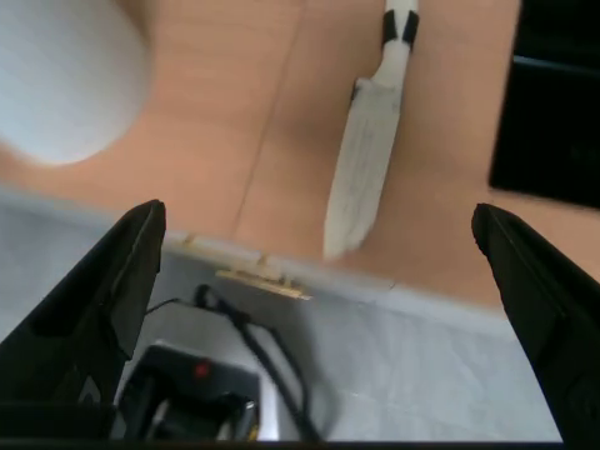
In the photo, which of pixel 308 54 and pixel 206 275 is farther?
pixel 206 275

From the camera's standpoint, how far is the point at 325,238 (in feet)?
1.057

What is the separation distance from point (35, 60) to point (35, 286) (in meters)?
1.119

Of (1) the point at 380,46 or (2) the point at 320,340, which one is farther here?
(2) the point at 320,340

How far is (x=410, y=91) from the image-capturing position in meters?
0.359

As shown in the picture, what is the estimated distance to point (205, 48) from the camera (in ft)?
1.292

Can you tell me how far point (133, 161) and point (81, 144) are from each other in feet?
0.149

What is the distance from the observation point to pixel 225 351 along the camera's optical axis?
1030 millimetres

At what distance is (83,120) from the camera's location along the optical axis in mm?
335

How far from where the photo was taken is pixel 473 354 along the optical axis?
99.0 centimetres

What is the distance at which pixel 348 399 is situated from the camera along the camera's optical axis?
39.34 inches

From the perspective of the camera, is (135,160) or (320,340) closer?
(135,160)

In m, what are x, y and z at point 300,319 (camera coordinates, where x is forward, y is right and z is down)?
(1.055, 0.002, 0.245)

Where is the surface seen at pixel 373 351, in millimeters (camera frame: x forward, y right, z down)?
(1016, 183, 317)

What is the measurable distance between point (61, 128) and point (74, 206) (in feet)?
0.233

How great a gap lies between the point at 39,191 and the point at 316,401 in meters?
0.841

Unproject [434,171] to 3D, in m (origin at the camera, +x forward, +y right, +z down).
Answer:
(0.337, 0.111, -0.044)

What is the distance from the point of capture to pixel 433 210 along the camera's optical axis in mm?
329

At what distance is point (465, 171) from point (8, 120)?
0.359 meters

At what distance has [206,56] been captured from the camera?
0.391m

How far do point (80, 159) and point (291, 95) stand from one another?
204 mm
